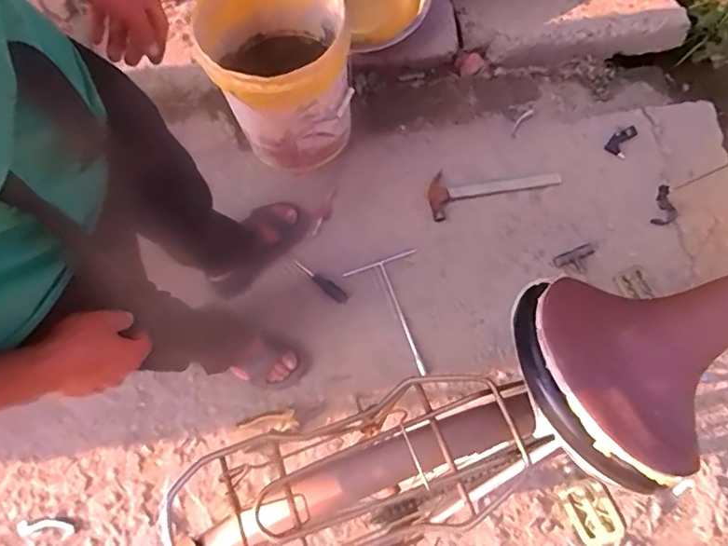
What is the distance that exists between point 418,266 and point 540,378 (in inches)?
34.04

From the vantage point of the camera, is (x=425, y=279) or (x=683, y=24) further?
(x=683, y=24)

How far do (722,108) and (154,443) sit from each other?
1745mm

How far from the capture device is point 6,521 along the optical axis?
3.892ft

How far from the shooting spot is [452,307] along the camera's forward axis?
1.291 metres

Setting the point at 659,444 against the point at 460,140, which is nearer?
the point at 659,444

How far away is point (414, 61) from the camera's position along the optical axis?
1553mm

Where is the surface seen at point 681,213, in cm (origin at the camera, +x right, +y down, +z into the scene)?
(77.5, -14.5, 130.6)

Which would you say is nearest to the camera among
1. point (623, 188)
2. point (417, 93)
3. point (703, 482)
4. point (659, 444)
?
point (659, 444)

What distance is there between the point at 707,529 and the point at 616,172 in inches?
32.75

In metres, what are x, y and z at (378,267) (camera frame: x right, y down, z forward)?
(0.037, -0.013, 1.330)

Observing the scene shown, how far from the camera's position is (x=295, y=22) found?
128.4 cm

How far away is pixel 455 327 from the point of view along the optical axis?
1272 millimetres

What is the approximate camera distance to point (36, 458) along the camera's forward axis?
1221 millimetres

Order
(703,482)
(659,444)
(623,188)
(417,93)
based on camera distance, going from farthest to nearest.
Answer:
(417,93)
(623,188)
(703,482)
(659,444)

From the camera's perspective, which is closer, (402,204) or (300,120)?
(300,120)

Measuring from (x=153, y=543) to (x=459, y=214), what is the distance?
100.6 cm

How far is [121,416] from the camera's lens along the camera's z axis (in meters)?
1.245

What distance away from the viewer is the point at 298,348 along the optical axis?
127.6 cm

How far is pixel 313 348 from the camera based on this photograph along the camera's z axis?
4.204 ft

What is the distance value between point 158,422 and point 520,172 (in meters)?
1.056

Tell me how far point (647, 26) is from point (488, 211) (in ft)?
2.498

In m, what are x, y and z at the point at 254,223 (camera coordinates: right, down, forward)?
(-0.272, -0.124, 1.345)
